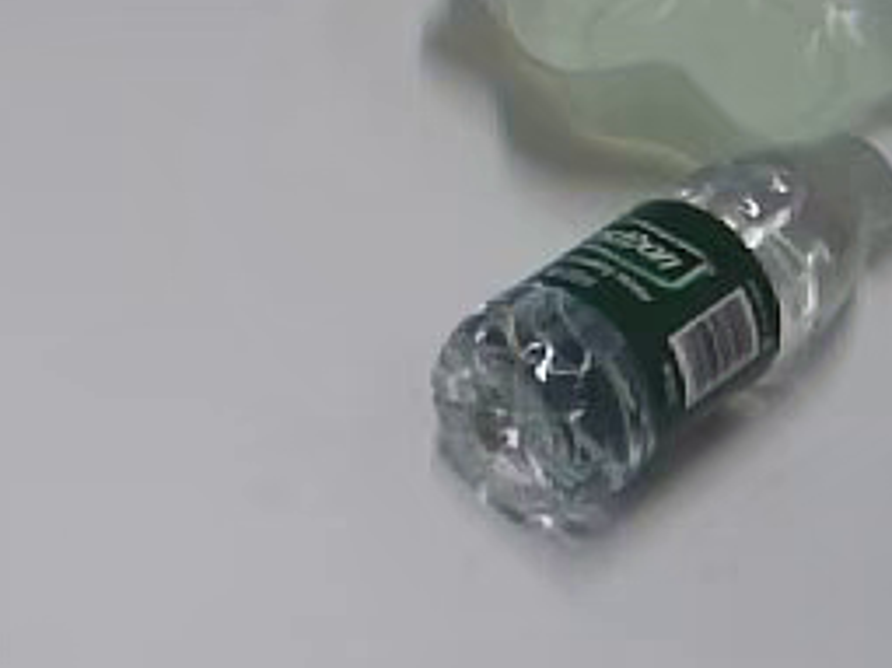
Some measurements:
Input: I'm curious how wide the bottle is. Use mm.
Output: ~59 millimeters
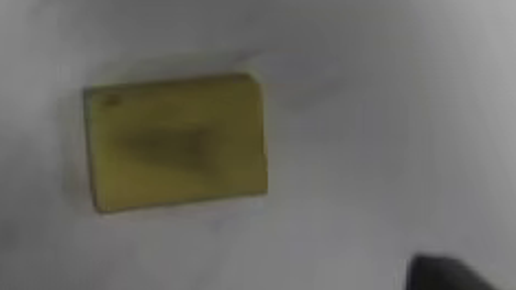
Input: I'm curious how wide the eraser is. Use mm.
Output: ~23 millimeters
